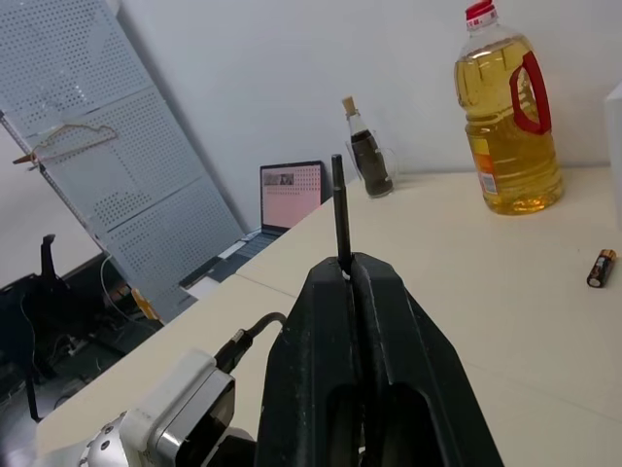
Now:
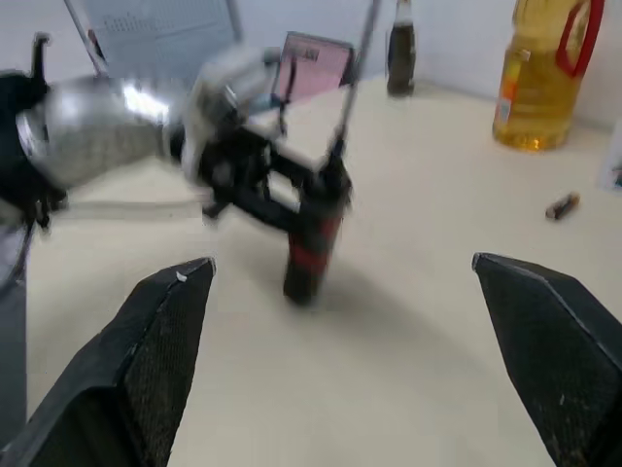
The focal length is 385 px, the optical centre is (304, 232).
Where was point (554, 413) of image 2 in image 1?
on the gripper
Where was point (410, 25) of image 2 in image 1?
[366, 130]
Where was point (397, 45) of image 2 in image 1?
[361, 150]
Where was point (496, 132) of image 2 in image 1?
[490, 203]
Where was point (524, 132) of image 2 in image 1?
[518, 197]
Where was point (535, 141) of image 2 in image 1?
[535, 202]
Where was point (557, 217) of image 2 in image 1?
[601, 283]
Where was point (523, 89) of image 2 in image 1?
[499, 161]
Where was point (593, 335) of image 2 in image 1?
on the gripper
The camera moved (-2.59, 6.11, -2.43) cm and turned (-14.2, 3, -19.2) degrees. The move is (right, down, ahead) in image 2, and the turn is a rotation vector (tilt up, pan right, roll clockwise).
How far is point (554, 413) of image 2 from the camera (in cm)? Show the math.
In image 1: it moves with the camera, so can't triangulate
Depth ≈ 7.0 cm
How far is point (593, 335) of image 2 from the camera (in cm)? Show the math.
In image 1: it moves with the camera, so can't triangulate
Depth ≈ 6.2 cm
